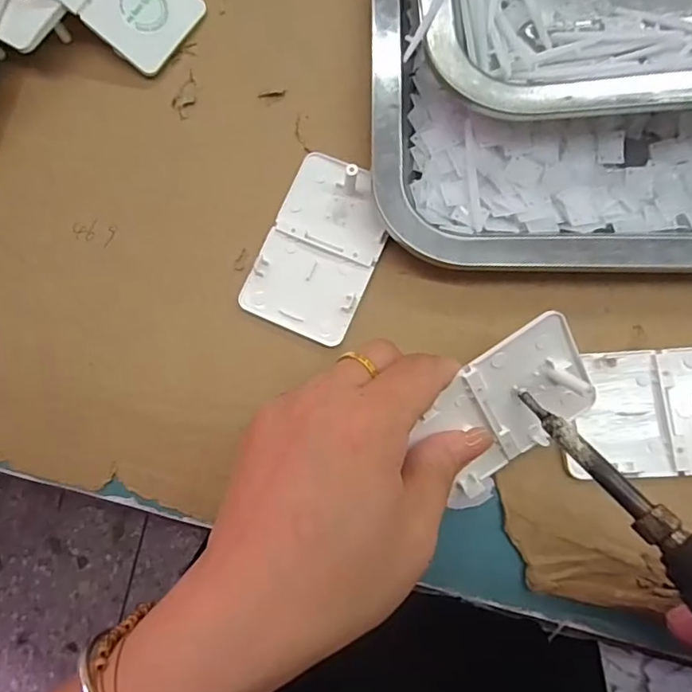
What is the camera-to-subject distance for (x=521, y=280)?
24.6 centimetres

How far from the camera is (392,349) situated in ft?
0.664

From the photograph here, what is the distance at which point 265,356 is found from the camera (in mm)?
231

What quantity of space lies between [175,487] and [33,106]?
215 mm

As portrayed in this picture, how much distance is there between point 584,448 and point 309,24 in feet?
0.793

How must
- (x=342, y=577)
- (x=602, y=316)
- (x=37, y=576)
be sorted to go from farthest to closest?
(x=37, y=576) → (x=602, y=316) → (x=342, y=577)

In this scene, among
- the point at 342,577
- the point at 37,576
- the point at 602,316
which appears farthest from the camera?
the point at 37,576

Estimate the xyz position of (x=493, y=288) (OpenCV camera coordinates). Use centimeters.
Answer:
(6.6, -2.7, 24.6)

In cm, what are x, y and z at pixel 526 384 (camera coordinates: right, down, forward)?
(7.1, 1.5, 21.8)

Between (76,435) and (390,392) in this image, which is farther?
(76,435)

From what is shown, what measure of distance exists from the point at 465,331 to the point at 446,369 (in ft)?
0.171

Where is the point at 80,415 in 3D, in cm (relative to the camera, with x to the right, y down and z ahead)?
(-12.5, 3.3, 22.3)

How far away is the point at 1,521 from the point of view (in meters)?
0.928

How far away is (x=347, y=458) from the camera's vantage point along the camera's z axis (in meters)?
0.160

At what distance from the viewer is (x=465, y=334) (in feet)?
0.800

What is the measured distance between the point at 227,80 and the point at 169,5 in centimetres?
5.0

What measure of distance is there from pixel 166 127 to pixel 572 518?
0.864ft

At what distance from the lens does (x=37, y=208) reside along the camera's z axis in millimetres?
238

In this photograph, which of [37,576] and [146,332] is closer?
[146,332]

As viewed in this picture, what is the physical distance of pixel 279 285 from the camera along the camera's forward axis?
237 mm

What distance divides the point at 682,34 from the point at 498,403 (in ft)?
0.593

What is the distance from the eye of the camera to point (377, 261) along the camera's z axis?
242 mm

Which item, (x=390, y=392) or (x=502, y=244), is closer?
(x=390, y=392)
